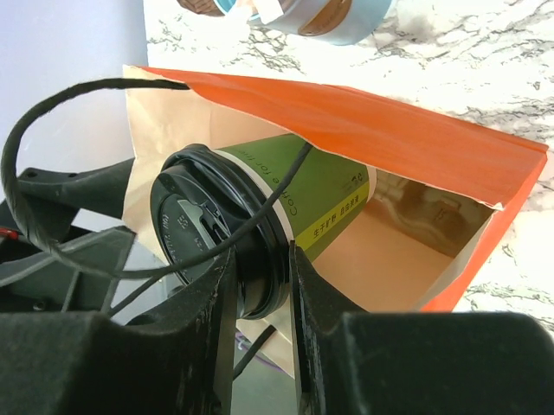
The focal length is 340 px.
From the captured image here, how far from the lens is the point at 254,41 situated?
468mm

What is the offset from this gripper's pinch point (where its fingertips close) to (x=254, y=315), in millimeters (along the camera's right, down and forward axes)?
(-5, 29, 6)

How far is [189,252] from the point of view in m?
0.17

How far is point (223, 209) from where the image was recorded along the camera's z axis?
0.14 m

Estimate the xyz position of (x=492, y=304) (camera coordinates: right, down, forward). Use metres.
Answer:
(0.221, 0.099, 0.347)

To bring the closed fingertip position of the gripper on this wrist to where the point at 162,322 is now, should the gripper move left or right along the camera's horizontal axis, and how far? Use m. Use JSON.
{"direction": "left", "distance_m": 0.018}

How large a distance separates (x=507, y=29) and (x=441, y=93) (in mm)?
70

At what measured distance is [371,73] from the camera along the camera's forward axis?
1.224 ft

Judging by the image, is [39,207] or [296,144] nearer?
[296,144]

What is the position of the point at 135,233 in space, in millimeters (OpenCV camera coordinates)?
(-84, 14, 199)

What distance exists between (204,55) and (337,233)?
461mm

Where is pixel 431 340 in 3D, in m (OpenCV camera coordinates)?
(0.014, 0.012, 0.032)

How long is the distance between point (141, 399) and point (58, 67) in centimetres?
67.5

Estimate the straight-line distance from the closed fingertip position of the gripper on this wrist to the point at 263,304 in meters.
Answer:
0.02

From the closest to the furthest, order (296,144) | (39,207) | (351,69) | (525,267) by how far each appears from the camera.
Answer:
1. (296,144)
2. (39,207)
3. (525,267)
4. (351,69)

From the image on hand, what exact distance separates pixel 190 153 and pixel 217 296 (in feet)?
0.25

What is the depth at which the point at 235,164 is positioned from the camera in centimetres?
14.6

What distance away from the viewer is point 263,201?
141 millimetres

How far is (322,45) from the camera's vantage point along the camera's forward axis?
40.4cm

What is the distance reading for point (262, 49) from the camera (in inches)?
18.17

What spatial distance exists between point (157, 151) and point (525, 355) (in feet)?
0.69

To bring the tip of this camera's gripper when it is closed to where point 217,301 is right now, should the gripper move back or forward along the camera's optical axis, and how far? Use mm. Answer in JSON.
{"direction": "back", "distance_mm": 59}

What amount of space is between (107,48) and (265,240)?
25.22 inches

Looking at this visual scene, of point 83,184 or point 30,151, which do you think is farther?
point 30,151

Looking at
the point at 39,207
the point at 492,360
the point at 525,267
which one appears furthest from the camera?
the point at 525,267

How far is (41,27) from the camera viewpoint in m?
0.54

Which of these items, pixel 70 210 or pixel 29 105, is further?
pixel 29 105
